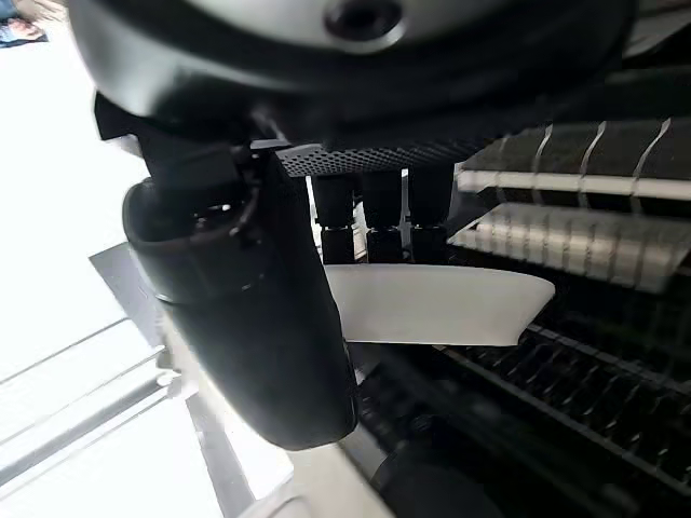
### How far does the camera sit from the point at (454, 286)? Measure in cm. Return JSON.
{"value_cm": 12.3}

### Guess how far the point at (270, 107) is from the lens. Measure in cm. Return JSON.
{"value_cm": 4.8}

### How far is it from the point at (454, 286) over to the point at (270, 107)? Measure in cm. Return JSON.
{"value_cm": 9.6}

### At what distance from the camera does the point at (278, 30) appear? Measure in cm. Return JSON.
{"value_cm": 4.0}

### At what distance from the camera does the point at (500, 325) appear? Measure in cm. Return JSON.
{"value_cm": 12.9}

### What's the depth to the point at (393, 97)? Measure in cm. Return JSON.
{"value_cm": 4.7}

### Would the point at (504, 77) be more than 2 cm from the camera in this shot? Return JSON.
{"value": true}

